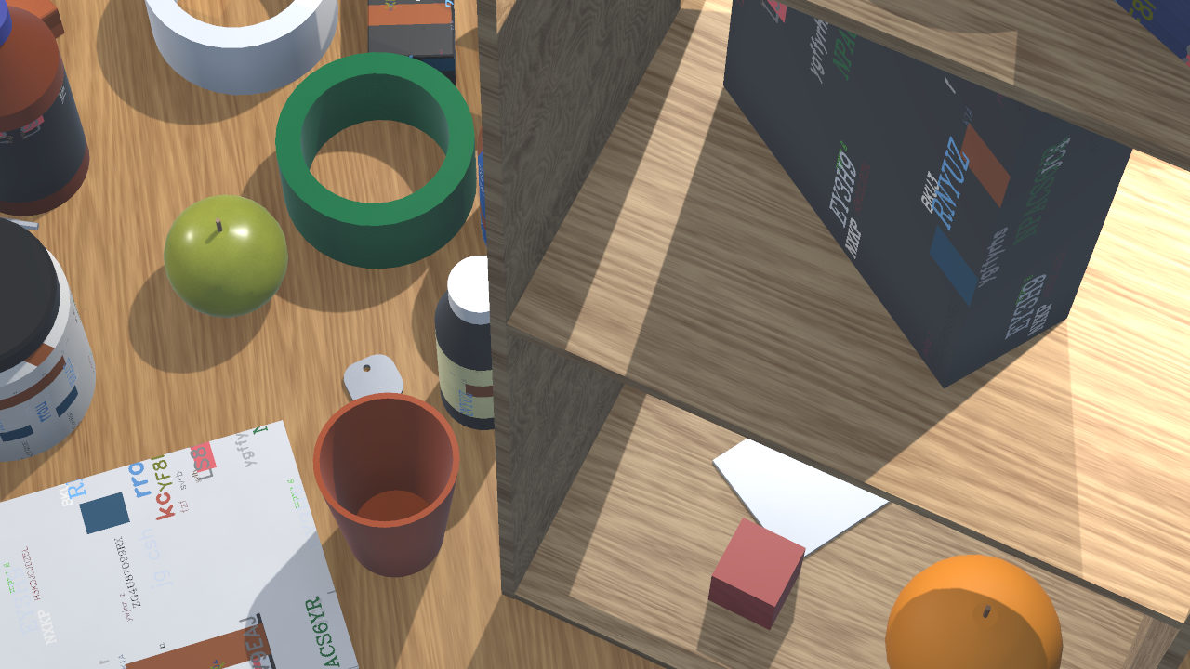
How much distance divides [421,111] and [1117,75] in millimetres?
716

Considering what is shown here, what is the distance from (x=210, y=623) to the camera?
1339mm

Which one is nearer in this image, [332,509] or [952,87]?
[952,87]

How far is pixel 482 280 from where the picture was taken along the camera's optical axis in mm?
1305

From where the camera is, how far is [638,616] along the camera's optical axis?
4.445ft

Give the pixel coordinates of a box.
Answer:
(927, 182)

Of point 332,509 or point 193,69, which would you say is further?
point 193,69

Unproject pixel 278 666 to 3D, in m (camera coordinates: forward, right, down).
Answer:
(1.330, -0.151, 0.159)

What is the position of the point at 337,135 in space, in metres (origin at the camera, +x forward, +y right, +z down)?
(1.476, -0.136, -0.106)

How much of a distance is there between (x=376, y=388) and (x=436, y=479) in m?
0.08

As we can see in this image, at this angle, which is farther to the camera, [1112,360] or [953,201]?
[1112,360]

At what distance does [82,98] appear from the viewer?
1.48 meters

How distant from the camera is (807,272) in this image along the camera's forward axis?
1096 mm

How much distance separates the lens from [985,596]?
1282 millimetres

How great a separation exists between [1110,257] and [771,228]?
0.14m

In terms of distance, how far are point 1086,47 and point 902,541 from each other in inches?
24.21

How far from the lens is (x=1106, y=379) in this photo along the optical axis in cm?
107.8

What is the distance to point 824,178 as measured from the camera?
1.08 m
